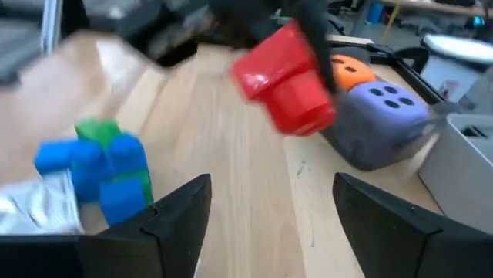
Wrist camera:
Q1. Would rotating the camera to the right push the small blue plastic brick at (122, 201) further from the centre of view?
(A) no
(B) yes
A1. (B) yes

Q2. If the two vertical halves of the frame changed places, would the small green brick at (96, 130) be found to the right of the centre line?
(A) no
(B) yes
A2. (B) yes

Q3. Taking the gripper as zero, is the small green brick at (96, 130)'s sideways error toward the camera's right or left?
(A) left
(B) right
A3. (A) left

